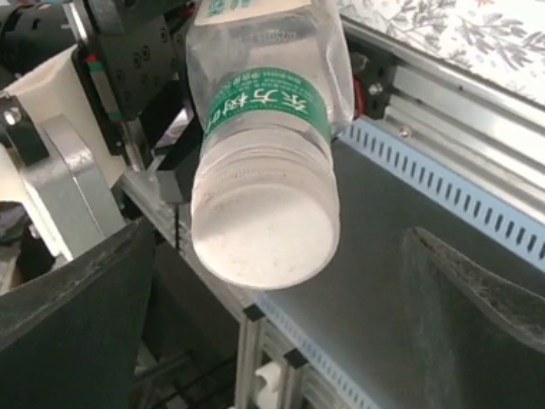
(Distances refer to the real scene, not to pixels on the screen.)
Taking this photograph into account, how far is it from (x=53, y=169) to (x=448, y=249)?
13.5 cm

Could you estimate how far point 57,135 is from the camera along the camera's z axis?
0.651ft

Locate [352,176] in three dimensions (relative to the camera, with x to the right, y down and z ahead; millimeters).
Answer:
(90, -32, 633)

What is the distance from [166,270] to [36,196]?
10.188ft

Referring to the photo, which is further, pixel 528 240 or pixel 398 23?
pixel 398 23

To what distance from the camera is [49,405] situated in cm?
8.5

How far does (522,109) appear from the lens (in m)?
0.44

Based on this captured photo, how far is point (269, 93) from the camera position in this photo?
18.7cm

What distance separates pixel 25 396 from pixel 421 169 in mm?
505

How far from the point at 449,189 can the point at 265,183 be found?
1.339ft

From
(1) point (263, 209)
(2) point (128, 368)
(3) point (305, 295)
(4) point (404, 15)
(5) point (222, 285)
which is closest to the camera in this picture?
(2) point (128, 368)

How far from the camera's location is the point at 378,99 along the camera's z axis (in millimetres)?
548

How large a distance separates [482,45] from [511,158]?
0.315 feet

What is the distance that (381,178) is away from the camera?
59.6 centimetres

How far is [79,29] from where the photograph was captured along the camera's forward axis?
222mm

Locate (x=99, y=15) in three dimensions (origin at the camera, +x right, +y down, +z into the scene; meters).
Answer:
(-0.068, -0.075, 0.218)

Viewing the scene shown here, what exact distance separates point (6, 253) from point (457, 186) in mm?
711

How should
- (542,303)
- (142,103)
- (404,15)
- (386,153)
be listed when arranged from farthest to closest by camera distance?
(386,153)
(404,15)
(142,103)
(542,303)

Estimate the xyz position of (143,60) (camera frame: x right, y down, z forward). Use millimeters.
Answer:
(-56, -63, 244)

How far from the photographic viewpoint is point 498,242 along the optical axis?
0.50 meters

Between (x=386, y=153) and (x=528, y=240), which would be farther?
(x=386, y=153)

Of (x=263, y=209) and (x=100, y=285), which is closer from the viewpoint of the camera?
(x=100, y=285)

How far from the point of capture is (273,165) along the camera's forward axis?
156 millimetres
